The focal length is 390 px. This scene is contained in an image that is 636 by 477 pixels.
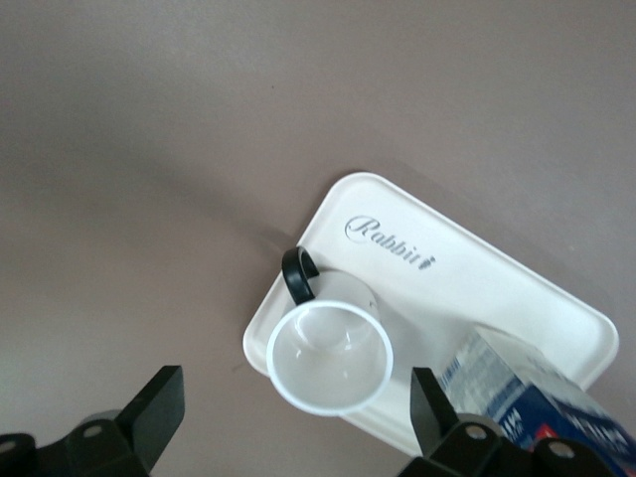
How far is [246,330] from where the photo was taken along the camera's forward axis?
0.37m

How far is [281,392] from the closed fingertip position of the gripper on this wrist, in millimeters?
143

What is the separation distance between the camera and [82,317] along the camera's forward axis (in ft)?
1.27

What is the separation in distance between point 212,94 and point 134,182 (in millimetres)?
108

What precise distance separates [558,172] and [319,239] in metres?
0.22

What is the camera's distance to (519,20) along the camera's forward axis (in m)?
0.31

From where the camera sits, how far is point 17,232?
370mm

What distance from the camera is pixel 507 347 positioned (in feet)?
1.09

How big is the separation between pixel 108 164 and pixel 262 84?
15.9 cm

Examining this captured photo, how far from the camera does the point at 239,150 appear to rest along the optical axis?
34.2 cm

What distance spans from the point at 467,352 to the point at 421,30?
11.06 inches

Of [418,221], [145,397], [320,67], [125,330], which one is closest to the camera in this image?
[145,397]

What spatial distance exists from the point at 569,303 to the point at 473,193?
0.14 meters

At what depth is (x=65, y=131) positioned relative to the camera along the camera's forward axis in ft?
1.13

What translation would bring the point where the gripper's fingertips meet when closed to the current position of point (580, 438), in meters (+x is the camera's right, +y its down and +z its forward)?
(0.159, 0.050, 0.055)

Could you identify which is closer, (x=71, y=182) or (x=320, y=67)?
(x=320, y=67)

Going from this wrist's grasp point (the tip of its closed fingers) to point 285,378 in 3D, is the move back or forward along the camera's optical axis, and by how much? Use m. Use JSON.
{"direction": "forward", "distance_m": 0.141}

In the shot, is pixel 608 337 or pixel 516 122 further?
pixel 608 337

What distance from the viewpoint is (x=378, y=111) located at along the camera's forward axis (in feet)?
1.08

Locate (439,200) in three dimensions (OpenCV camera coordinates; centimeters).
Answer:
(10.6, -3.8, 34.4)

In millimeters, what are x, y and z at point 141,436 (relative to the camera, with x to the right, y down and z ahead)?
(-56, 60, 118)

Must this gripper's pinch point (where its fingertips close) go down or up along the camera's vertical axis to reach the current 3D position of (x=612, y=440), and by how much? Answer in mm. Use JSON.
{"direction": "down", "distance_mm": 58}

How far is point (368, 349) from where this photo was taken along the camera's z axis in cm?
34.5

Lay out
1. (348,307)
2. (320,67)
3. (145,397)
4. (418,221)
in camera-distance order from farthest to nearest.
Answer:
(418,221) > (320,67) > (348,307) > (145,397)

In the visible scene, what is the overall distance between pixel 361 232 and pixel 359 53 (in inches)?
5.96

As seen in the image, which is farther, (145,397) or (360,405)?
(360,405)

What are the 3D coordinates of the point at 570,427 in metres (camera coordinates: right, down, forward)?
(0.148, 0.110, 0.226)
